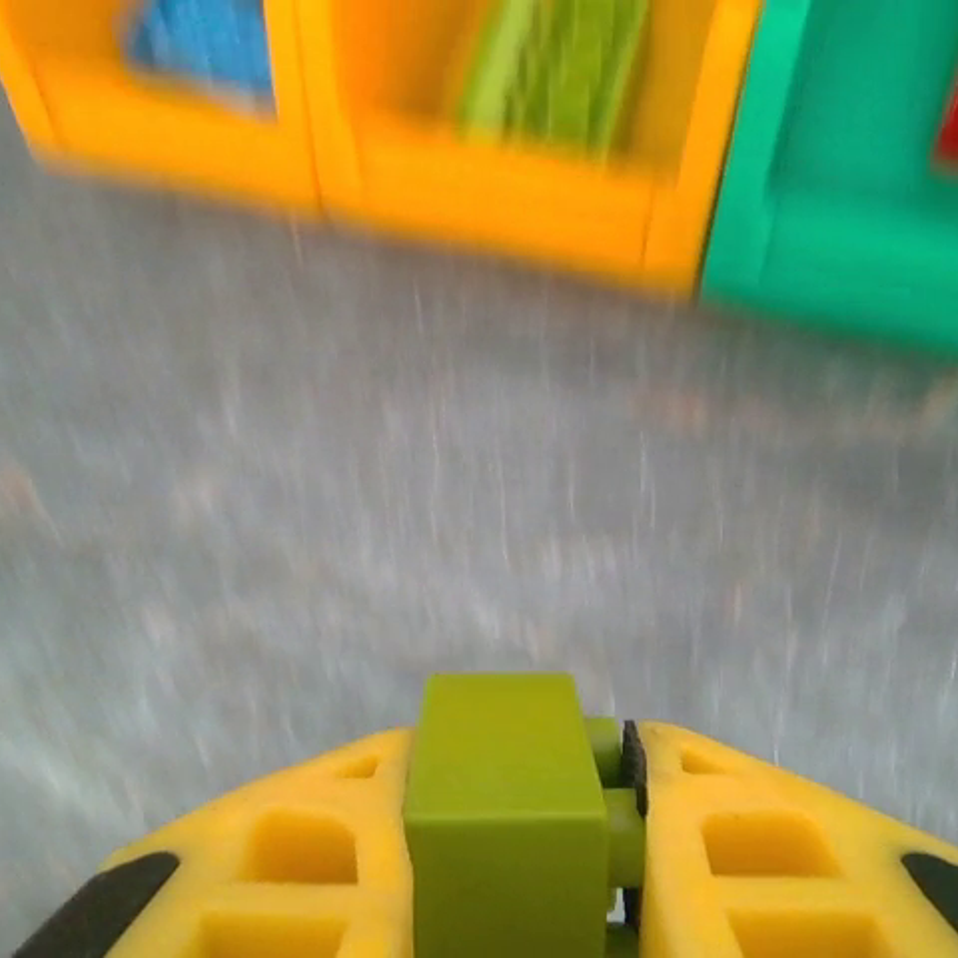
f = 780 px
Is the fingertip distance to the on-edge lime green brick seen at [501, 803] shorter than 0.06 metres?
(A) No
(B) Yes
=> B
